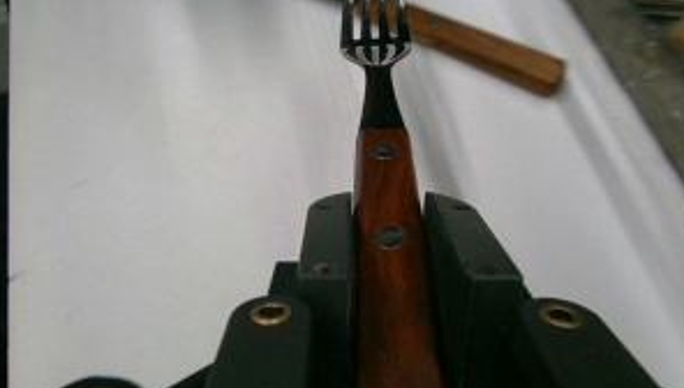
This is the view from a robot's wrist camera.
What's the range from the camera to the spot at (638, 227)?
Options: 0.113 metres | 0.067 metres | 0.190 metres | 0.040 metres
0.190 metres

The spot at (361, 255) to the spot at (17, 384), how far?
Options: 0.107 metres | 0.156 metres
0.156 metres

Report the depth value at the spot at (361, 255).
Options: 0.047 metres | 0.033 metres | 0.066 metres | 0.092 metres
0.092 metres

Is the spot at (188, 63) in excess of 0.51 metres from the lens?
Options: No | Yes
No

